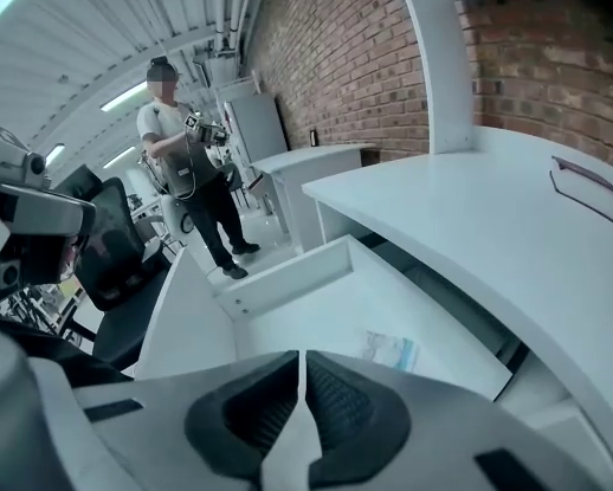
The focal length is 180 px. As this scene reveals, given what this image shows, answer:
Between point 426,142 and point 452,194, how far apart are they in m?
0.682

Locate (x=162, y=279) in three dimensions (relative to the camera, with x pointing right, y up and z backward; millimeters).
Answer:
(-738, -164, -751)

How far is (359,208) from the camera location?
191 millimetres

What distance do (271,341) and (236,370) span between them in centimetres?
25.1

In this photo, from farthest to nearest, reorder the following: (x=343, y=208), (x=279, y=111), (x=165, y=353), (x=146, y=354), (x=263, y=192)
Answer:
(x=279, y=111), (x=263, y=192), (x=343, y=208), (x=165, y=353), (x=146, y=354)

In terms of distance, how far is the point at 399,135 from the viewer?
74.9 cm

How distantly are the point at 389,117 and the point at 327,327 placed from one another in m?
0.975

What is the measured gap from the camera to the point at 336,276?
38.4 centimetres

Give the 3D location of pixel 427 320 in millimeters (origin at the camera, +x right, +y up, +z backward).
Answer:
(166, -98, -204)

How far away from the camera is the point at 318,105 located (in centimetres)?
122.8

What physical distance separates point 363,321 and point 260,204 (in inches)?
96.33

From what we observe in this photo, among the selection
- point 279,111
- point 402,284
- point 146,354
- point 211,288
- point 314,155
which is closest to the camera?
point 146,354

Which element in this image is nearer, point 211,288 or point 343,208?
point 343,208

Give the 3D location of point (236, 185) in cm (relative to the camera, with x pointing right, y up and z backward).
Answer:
(-114.4, 100.4, -275.3)

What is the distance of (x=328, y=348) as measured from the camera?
0.260 m

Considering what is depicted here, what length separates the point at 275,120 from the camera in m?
1.902

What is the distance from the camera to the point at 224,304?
0.319 m

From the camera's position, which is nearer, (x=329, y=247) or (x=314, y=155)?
(x=329, y=247)

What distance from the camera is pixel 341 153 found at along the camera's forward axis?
0.879m

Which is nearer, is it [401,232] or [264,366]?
[264,366]

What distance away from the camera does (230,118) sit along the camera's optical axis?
176.7 cm

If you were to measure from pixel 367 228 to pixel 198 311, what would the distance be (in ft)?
1.237

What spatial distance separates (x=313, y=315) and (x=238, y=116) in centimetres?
226.9
